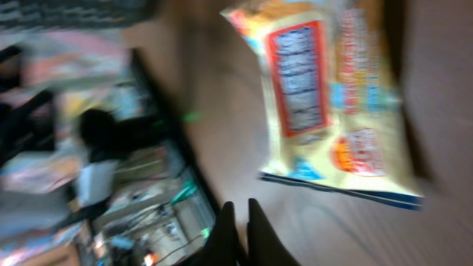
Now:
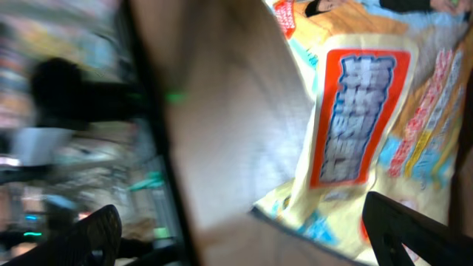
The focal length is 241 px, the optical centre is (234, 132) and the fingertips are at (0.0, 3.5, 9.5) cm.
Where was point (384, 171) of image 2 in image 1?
[342, 110]
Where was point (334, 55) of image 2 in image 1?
[268, 37]
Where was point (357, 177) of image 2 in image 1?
[322, 121]
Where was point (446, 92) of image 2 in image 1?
[362, 38]
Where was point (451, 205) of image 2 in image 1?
[406, 127]
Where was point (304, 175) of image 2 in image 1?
[278, 129]
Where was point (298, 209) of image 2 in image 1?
[284, 158]
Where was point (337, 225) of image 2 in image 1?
[319, 163]
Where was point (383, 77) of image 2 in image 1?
[308, 42]
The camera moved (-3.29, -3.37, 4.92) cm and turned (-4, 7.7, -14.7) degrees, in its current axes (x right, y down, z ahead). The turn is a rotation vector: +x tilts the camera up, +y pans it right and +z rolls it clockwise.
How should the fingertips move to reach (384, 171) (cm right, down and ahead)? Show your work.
In image 1: (342, 110)
Lens distortion: small
Without the rotation = (342, 110) rotated by (4, -7.7, 14.7) degrees = (310, 118)
Shift in x = 310 - 384 = -74 px
Pixels from centre = 310 - 234 = 76 px
Depth = (focal length × move right - pixels from centre × move ahead) / shift = (241 × (-3.29) - 76 × 4.92) / (-74) = (-792.89 - 373.92) / (-74) = -1166.81 / (-74) = 15.8 cm
Right of the camera ≈ 10.0 cm
Down from the camera ≈ 2.6 cm
Offset = (right, down, depth) - fingertips = (10.0, 2.6, 15.8) - (0.0, 3.5, 9.5) = (10.0, -0.9, 6.3) cm
Between the fingers? no
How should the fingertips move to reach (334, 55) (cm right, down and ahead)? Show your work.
In image 1: (268, 37)
Lens distortion: small
Without the rotation = (268, 37) rotated by (4, -7.7, 14.7) degrees = (262, 27)
Shift in x = 262 - 334 = -72 px
Pixels from centre = 262 - 234 = 28 px
Depth = (focal length × move right - pixels from centre × move ahead) / shift = (241 × (-3.29) - 28 × 4.92) / (-72) = (-792.89 - 137.76) / (-72) = -930.65 / (-72) = 12.9 cm
Right of the camera = (x - centre x) × depth / focal length = (334 - 234) × 12.9 / 241 = 5.4 cm
Down from the camera = (y - centre y) × depth / focal length = (55 - 132) × 12.9 / 241 = -4.1 cm
Offset = (right, down, depth) - fingertips = (5.4, -4.1, 12.9) - (0.0, 3.5, 9.5) = (5.4, -7.6, 3.4) cm
Between the fingers? no
